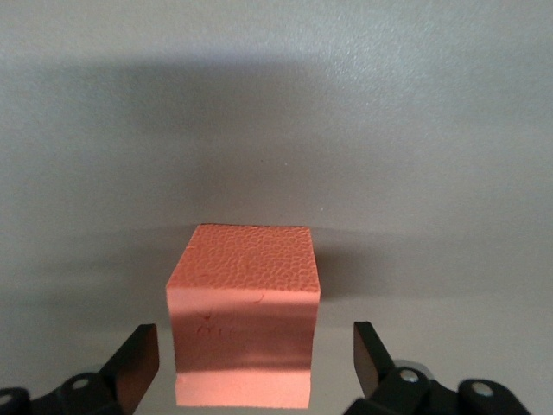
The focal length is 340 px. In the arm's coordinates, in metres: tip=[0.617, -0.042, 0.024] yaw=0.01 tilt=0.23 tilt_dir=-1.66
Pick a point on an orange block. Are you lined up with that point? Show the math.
Orange block: pixel (244, 313)
Going straight down, the gripper lands at: (256, 330)
Offset right in the picture ≈ -0.003 m
Offset up in the picture ≈ 0.027 m
Picture right, in the arm's axes = (cos(yaw), sin(yaw)) = (cos(0.01), sin(0.01)) = (1.000, 0.010)
Picture up, in the arm's axes = (-sin(yaw), cos(yaw)) = (-0.010, 1.000)
Move = offset right × picture right + offset up × picture up = -0.003 × (1.000, 0.010) + 0.027 × (-0.010, 1.000) = (-0.003, 0.027) m
Target = tip + move = (0.617, -0.042) + (-0.003, 0.027) = (0.614, -0.015) m
Distance to move = √((-0.003)² + 0.027²) = 0.027 m
Lined up (within 0.02 m)? 0.027 ≥ 0.02, so no
